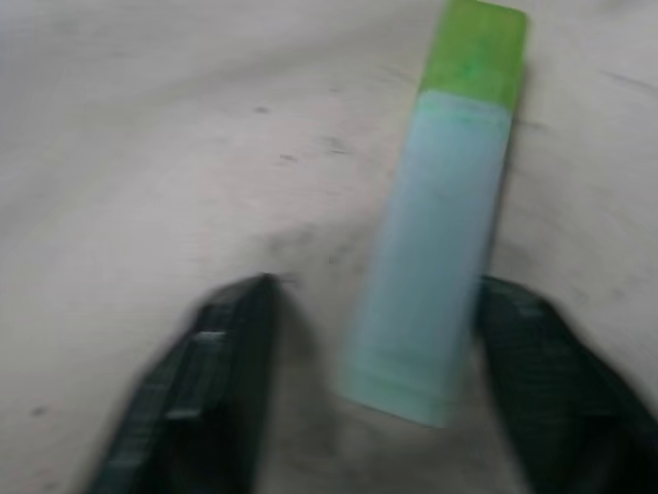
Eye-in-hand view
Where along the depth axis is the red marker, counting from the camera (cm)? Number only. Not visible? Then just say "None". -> None
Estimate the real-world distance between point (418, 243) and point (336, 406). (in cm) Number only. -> 4.1
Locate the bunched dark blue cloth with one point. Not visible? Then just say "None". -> None
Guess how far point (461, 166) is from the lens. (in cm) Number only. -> 9.8
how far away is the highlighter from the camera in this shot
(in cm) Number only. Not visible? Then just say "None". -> 9.3
